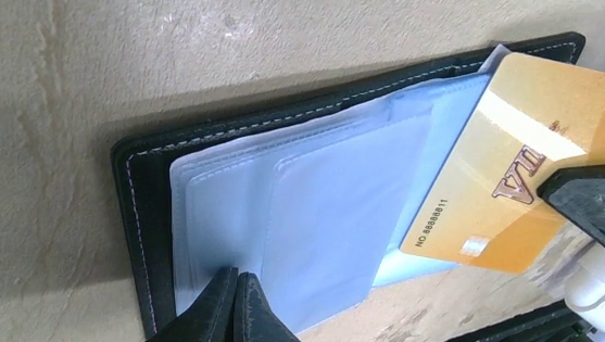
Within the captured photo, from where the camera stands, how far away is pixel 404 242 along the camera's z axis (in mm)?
181

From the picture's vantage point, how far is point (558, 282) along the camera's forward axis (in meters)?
0.384

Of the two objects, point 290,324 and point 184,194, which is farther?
point 290,324

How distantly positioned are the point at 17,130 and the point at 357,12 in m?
0.081

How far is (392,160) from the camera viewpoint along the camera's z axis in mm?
145

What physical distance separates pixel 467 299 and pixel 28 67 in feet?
0.940

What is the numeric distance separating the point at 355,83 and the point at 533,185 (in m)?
0.086

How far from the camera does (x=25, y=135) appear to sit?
0.092m

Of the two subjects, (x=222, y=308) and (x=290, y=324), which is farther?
(x=290, y=324)

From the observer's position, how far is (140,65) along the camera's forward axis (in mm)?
96

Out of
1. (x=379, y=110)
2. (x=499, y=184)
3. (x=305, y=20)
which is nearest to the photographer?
(x=305, y=20)

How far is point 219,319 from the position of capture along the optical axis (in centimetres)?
9.6

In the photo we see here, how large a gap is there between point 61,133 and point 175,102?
0.025m

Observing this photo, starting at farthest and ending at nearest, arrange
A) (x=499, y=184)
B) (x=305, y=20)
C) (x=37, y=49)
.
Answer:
(x=499, y=184), (x=305, y=20), (x=37, y=49)

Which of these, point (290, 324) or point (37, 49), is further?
point (290, 324)

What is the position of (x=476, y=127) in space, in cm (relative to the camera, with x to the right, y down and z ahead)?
(5.6, -1.4, 15.6)

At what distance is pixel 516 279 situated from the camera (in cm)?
32.5

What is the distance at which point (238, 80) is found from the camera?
0.363 feet

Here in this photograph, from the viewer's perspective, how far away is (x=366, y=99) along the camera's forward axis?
0.129m

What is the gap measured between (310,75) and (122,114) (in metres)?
0.048

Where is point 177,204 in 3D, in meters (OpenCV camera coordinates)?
(-0.031, 0.008, 0.113)

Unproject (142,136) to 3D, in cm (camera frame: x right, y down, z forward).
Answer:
(-3.6, -0.8, 10.4)

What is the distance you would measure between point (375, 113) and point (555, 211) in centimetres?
9.7
